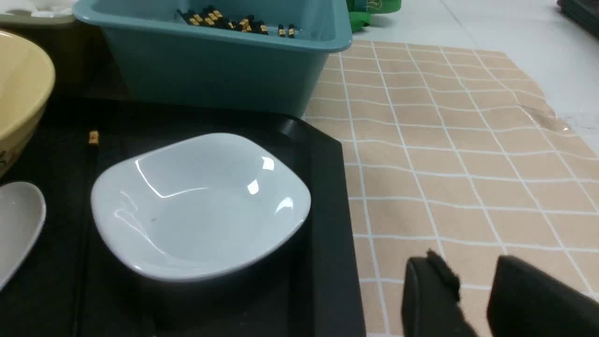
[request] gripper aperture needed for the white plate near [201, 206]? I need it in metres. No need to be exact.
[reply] 0.12 metres.
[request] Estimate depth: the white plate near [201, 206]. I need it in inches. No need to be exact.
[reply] 12 inches.
